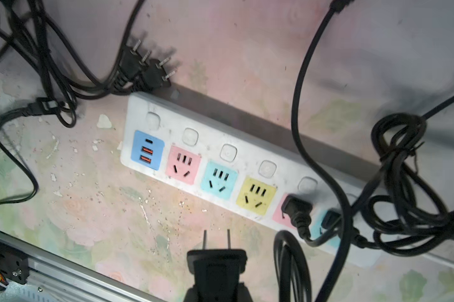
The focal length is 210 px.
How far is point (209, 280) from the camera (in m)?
0.083
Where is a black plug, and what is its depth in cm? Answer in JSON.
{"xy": [296, 207], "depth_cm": 21.1}
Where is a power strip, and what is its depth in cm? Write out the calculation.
Pixel: (180, 147)
Edge pixels: (125, 124), (330, 211)
Span in pixels = √((330 − 125)² + (211 − 124)²) = 223 px
Actual span ≈ 23.1 cm
Depth = focal length × actual span ÷ span in pixels = 210 × 23.1 ÷ 223 = 21.8 cm
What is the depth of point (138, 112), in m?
0.225
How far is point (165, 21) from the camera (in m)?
0.218
